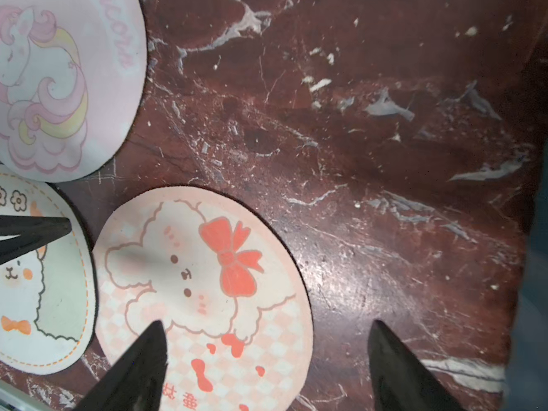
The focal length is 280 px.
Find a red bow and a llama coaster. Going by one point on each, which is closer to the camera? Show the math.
Red bow: at (237, 272), depth ≈ 19.1 cm
Llama coaster: at (24, 296), depth ≈ 24.4 cm
Depths: 19.1 < 24.4
Answer: red bow
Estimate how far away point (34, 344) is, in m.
0.248
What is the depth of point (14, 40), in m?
0.212
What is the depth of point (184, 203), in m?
0.193
